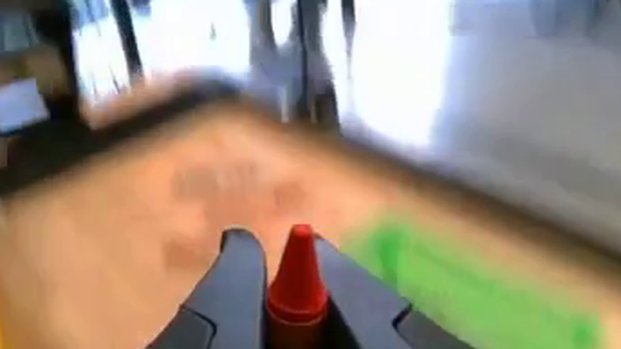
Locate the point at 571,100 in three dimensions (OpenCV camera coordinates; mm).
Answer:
(1016, -295, 2446)

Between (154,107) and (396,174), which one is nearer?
(396,174)

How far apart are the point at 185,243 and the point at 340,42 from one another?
2.812m

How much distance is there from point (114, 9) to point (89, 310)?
2.508m

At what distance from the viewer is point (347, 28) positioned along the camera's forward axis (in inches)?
131.92

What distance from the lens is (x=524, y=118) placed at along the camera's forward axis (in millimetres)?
2361

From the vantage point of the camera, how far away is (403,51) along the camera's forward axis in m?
3.026

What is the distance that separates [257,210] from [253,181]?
0.159ft

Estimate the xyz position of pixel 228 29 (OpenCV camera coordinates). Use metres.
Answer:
(-0.451, -0.787, 3.147)

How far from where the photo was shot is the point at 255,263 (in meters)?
0.090

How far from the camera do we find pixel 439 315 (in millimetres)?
411

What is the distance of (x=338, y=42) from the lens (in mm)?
3195

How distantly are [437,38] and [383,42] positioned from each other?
0.889 ft

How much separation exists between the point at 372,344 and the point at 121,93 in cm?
73.5

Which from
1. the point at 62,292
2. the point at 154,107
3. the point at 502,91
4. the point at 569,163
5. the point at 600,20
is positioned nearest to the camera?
the point at 62,292

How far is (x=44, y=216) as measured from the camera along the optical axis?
0.547m

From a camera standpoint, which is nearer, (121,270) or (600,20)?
(121,270)

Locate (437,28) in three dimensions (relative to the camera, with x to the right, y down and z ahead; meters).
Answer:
(0.666, -0.781, 3.212)

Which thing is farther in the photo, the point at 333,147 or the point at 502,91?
the point at 502,91

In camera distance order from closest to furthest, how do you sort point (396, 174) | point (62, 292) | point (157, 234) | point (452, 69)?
point (62, 292), point (157, 234), point (396, 174), point (452, 69)

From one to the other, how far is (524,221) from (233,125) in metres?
0.327

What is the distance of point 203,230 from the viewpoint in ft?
1.679

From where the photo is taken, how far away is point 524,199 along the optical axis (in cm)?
48.9
